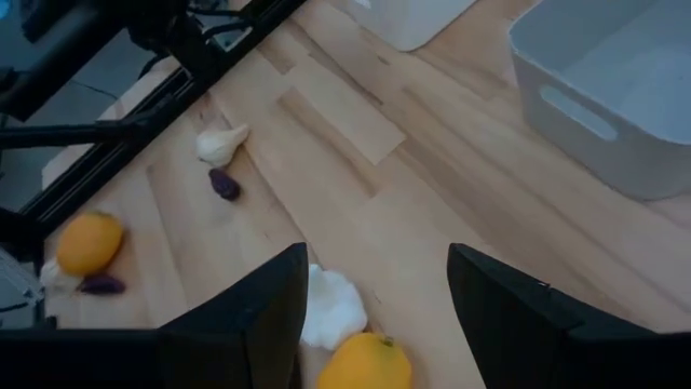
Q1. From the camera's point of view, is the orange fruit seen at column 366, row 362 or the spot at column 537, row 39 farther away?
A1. the spot at column 537, row 39

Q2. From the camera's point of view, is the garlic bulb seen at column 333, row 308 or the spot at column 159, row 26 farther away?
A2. the spot at column 159, row 26

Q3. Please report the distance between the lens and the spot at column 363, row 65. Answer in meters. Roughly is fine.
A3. 0.40m

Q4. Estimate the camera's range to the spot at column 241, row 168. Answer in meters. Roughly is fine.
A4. 0.41m

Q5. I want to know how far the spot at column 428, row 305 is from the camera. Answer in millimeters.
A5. 258mm

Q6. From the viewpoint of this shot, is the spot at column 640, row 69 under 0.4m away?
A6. yes

